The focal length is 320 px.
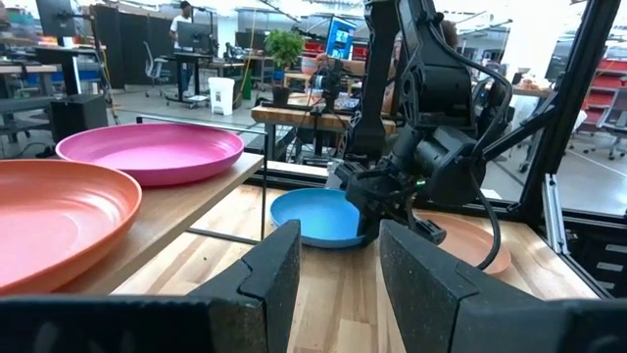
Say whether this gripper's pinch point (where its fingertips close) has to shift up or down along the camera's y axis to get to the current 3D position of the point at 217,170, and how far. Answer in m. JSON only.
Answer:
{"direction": "up", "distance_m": 0.029}

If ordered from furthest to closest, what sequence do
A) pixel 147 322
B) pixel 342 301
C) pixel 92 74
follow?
pixel 92 74 → pixel 342 301 → pixel 147 322

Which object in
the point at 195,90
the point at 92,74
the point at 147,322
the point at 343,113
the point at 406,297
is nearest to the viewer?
the point at 147,322

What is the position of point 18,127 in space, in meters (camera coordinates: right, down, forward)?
(-2.733, -0.474, 2.887)

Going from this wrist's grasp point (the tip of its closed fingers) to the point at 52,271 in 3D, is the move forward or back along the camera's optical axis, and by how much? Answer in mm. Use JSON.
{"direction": "forward", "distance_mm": 40}

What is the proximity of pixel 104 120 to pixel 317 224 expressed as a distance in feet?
11.242

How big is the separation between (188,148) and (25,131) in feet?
12.553

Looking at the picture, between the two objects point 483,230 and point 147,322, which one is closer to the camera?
point 147,322

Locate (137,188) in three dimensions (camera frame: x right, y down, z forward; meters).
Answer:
(-0.132, 0.007, 0.235)

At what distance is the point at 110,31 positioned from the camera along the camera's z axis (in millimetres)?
4218

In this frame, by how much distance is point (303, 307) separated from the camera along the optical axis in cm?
38.2

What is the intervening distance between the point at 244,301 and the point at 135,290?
405 mm

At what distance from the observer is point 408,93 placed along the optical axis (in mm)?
381

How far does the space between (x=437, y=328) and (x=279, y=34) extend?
1839 millimetres

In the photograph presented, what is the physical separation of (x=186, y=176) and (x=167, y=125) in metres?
0.164

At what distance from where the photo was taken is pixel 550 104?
0.570 metres

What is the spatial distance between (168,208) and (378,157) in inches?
18.27

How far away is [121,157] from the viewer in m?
0.359

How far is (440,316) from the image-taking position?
0.066m

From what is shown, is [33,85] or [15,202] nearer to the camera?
[15,202]

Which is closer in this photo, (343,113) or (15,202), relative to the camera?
(15,202)

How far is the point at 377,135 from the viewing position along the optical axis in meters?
0.629

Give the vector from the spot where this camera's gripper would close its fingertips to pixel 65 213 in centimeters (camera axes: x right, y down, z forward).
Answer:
(-20.6, 0.7, 13.6)

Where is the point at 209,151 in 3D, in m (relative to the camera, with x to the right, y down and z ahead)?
(-0.139, -0.037, 0.415)

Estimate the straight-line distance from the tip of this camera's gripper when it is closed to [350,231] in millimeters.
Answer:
444

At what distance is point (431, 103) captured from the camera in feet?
1.201

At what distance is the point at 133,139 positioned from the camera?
400mm
